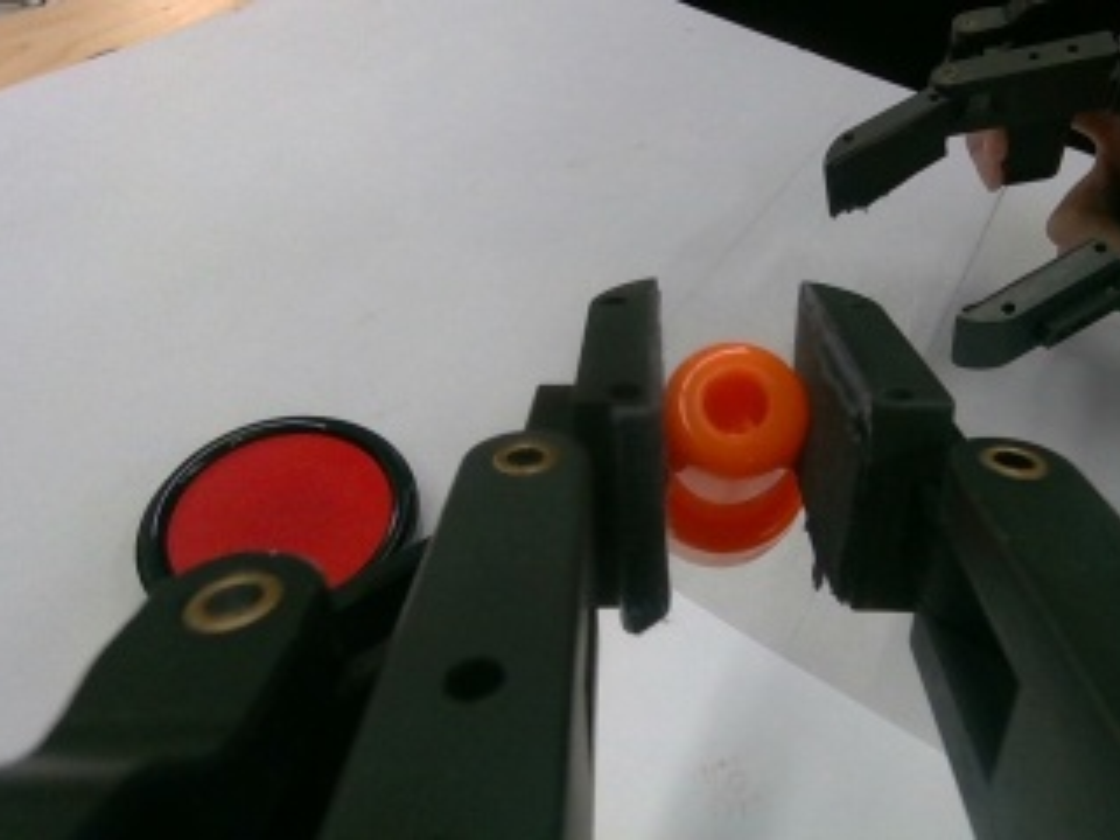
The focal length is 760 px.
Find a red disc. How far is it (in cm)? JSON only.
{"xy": [292, 498], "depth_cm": 20.2}
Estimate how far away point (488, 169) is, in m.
0.335
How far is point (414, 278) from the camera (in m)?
0.282
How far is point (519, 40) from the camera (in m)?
0.419
